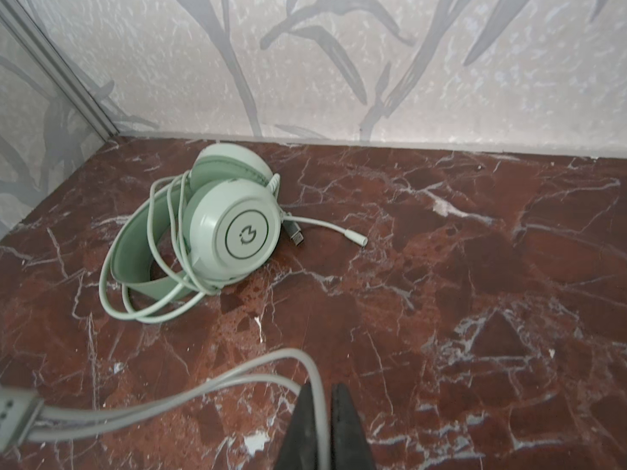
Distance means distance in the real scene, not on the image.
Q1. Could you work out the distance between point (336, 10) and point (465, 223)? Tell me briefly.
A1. About 0.290 m, straight-line.

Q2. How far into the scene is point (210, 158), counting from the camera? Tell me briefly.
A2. I'd say 0.322 m.

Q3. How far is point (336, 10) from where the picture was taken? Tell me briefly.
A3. Estimated at 0.355 m.

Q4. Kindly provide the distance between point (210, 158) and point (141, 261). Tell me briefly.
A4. It's about 0.155 m.

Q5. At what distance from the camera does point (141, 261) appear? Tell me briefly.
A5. Approximately 0.367 m.

